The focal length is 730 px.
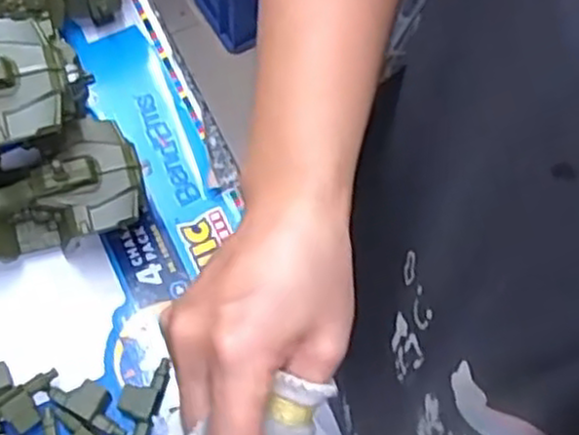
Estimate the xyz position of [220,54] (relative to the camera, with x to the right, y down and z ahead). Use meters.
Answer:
(-0.139, -0.315, 1.469)

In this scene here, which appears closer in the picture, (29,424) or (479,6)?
(479,6)

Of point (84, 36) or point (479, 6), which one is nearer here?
point (479, 6)

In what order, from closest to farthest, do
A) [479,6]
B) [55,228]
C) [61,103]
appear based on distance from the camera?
1. [479,6]
2. [61,103]
3. [55,228]

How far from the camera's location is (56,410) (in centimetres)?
46.2

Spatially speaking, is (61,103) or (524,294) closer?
(524,294)

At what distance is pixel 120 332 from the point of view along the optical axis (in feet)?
1.65

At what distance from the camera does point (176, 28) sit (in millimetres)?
1481

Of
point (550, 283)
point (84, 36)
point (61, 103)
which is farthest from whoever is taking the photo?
point (84, 36)

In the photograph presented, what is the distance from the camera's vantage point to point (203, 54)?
1466 millimetres

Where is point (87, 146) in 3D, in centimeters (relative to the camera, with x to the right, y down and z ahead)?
(-13.5, -4.7, 48.2)

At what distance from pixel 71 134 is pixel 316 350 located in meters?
0.29

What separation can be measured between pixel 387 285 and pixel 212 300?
0.10 metres

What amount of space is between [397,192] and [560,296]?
0.12 meters

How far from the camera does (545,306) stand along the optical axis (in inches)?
8.25

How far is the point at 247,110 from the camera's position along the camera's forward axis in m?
1.42

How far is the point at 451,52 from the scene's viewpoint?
0.26 metres

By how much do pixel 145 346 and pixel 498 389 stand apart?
0.31 metres

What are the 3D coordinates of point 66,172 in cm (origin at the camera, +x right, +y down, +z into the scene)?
(-14.3, -2.9, 46.1)

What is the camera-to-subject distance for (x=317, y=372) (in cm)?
26.6

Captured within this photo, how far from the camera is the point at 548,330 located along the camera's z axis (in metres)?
0.21

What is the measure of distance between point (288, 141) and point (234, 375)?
0.321 ft

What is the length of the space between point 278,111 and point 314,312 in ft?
0.28
